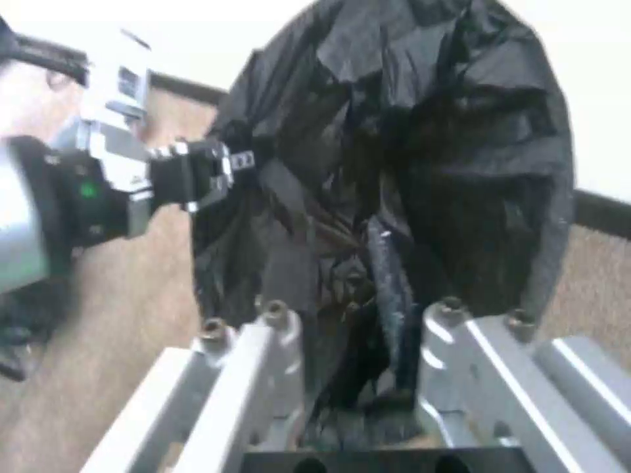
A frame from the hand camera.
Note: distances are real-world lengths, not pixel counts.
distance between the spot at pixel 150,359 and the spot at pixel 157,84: 776 millimeters
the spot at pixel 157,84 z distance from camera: 1100 millimeters
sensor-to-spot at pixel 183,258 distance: 722 millimeters
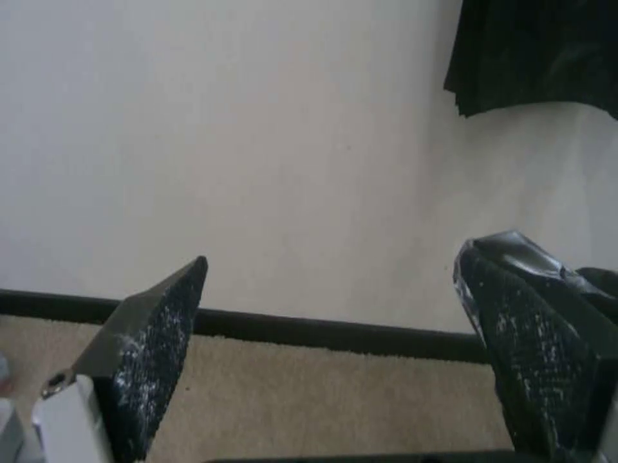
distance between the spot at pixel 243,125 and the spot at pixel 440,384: 518 millimeters
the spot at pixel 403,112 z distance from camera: 482 millimeters
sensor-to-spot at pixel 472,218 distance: 543 millimeters
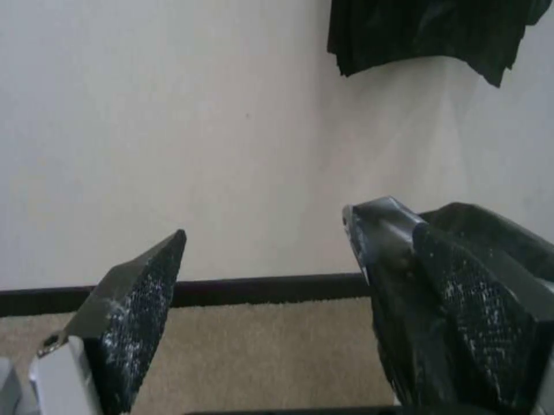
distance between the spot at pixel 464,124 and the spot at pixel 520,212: 242 millimeters
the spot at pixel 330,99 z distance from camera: 481 millimeters
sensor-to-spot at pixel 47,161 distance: 500 millimeters
